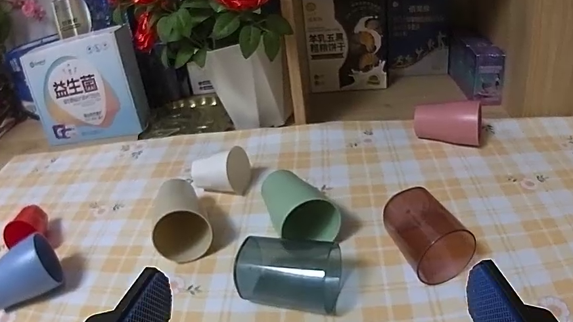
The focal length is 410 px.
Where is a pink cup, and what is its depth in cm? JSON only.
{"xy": [449, 122], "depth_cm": 60.7}
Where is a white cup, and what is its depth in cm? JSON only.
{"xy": [224, 168], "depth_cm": 52.6}
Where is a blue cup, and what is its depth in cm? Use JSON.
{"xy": [20, 272], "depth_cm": 37.1}
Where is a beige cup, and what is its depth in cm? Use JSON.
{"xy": [181, 223], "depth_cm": 48.2}
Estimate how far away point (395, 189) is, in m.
0.543
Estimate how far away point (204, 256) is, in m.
0.461
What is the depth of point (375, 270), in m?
0.422
